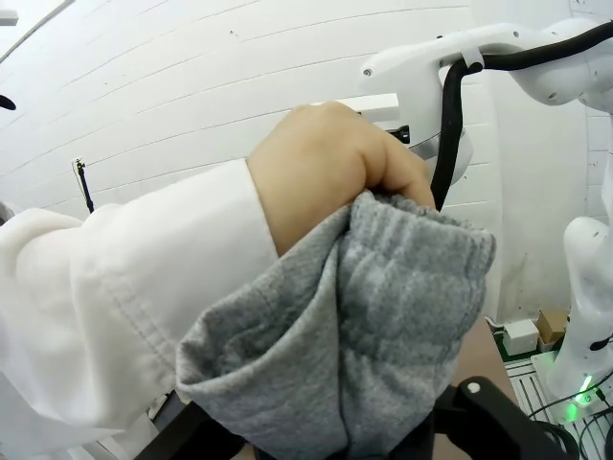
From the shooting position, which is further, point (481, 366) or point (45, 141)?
point (45, 141)

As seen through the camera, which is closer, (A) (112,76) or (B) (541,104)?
(B) (541,104)

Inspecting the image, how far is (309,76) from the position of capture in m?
1.540

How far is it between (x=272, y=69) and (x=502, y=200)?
4.315 feet

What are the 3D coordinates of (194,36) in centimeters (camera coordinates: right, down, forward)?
(-56.6, -101.8, 152.2)

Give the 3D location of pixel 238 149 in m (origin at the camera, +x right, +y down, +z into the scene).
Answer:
(-0.334, -0.429, 1.702)

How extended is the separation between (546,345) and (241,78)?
197.3 cm

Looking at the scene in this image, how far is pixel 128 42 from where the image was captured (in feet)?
5.115

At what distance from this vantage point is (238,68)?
1564 millimetres

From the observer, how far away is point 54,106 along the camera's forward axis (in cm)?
175.4

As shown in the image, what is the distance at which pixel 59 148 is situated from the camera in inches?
72.97

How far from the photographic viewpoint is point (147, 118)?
170.9 cm

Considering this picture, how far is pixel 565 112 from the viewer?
131.1cm

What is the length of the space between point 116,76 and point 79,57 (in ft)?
1.156

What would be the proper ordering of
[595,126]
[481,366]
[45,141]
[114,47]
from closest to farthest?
1. [481,366]
2. [595,126]
3. [114,47]
4. [45,141]

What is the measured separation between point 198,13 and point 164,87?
0.438 meters

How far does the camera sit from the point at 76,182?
192.2cm

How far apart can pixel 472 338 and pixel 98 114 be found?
2148mm

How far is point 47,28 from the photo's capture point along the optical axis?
1.543 m

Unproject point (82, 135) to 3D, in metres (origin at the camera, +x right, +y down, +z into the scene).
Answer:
(-1.391, -0.620, 1.799)

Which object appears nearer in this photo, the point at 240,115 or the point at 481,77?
the point at 481,77

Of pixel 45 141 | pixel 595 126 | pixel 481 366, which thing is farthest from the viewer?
pixel 45 141

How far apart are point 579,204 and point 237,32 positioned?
201.2 centimetres
